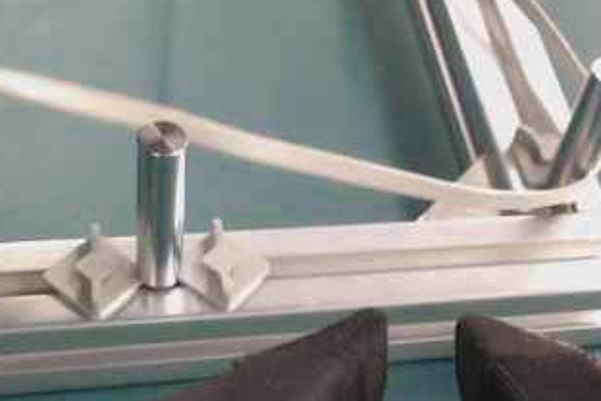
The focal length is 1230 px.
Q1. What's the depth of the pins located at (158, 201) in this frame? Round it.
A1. 12in

